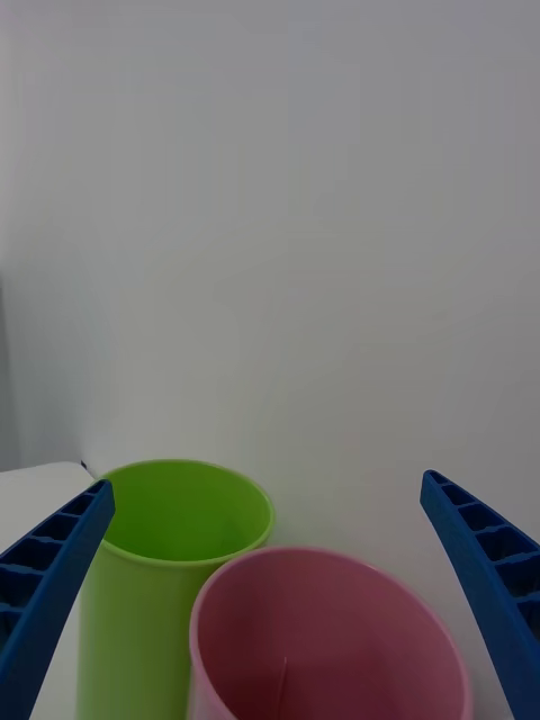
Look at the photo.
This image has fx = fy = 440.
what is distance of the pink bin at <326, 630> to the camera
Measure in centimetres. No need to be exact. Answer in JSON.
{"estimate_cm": 34}
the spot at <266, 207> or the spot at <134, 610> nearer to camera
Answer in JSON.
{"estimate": "spot at <134, 610>"}
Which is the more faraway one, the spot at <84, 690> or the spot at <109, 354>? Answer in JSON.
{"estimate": "spot at <109, 354>"}
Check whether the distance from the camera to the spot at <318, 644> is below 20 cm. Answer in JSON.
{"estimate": false}
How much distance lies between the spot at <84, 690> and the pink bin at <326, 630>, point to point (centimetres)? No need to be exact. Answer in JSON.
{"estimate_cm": 21}
